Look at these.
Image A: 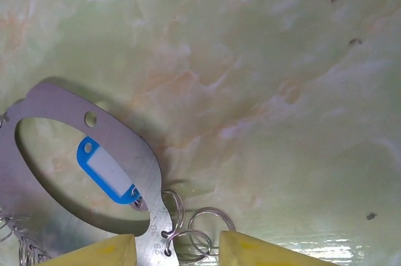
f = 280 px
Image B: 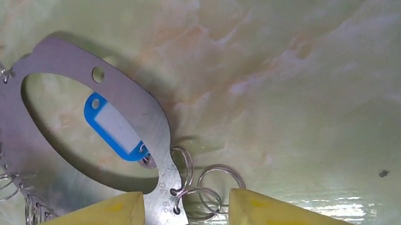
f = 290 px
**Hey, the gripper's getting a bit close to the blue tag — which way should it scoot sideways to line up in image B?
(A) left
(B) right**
(A)

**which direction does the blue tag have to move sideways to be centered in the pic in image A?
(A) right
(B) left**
(A)

